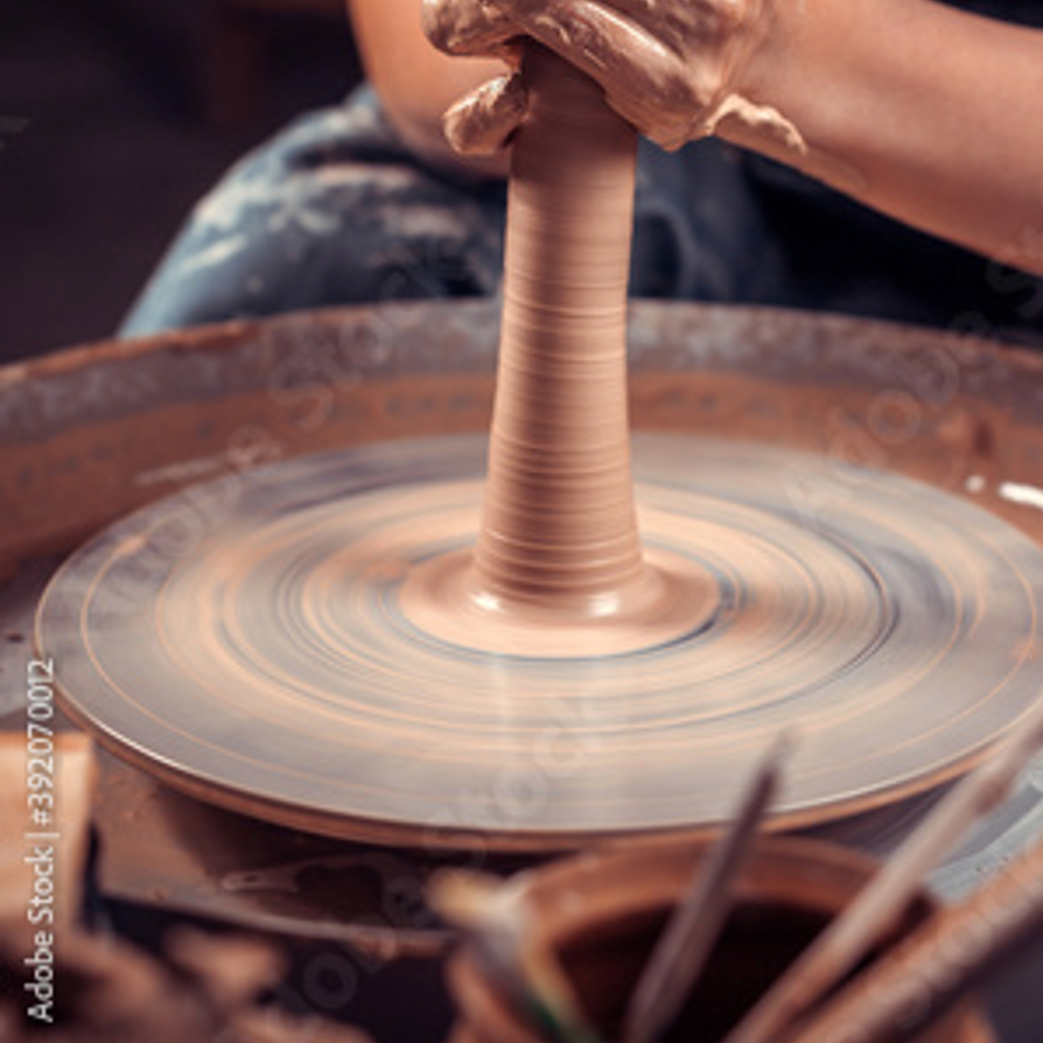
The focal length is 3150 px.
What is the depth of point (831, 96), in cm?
97.0
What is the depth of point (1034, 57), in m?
1.022
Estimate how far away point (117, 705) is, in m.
0.845
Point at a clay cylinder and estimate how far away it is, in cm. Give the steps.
Location: (561, 358)
Endpoints: (554, 603), (575, 71)
Apparent size = sqrt((575 - 554)^2 + (603 - 71)^2) = 532 px
Physical size: about 15.0 cm
Depth = focal length * physical size / apparent size = 3150 * 15.0 / 532 = 88.8 cm
